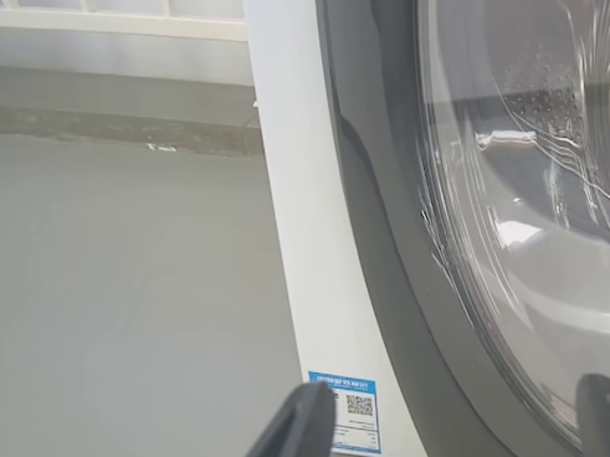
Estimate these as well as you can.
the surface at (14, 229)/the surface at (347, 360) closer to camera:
The surface at (347, 360)
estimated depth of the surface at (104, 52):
1514 mm
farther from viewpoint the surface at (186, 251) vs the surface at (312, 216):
The surface at (186, 251)
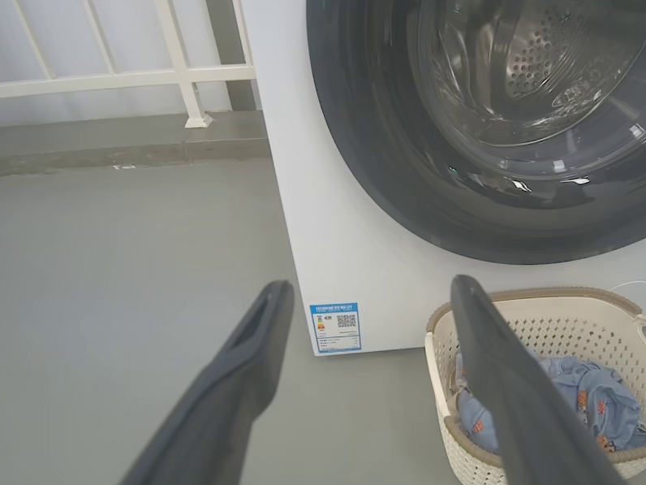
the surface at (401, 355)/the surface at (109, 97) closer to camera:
The surface at (401, 355)
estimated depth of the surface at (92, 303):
786 mm
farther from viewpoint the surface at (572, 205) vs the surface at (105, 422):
The surface at (105, 422)
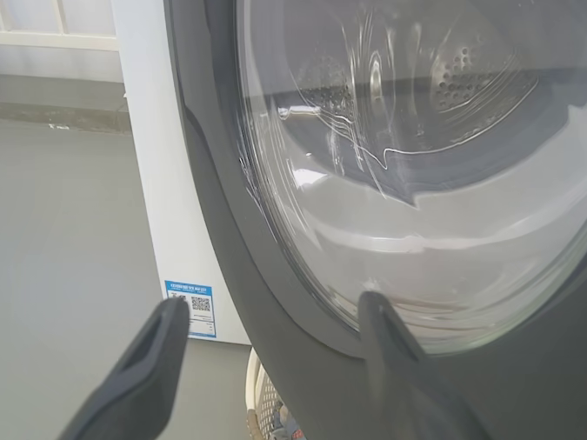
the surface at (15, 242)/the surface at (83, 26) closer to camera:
The surface at (15, 242)
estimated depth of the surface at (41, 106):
1178 mm
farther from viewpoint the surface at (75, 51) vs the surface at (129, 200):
The surface at (75, 51)
